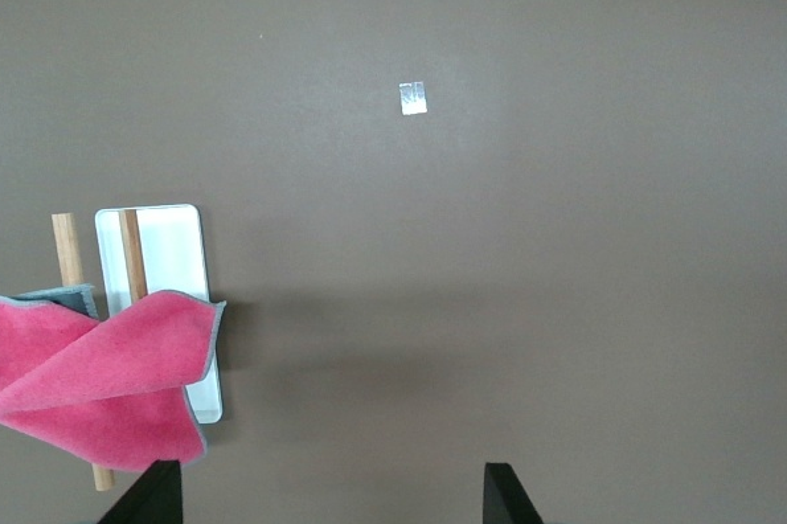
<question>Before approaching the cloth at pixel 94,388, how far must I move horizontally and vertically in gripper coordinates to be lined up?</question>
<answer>Left: 20.5 cm / down: 4.5 cm</answer>
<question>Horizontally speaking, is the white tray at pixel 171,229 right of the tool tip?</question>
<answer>No</answer>
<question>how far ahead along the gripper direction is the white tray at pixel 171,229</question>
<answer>About 37.6 cm</answer>
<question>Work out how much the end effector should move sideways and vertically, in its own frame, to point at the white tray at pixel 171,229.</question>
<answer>Left: 19.5 cm / up: 8.0 cm</answer>
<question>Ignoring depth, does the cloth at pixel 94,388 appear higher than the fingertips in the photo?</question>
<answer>Yes</answer>
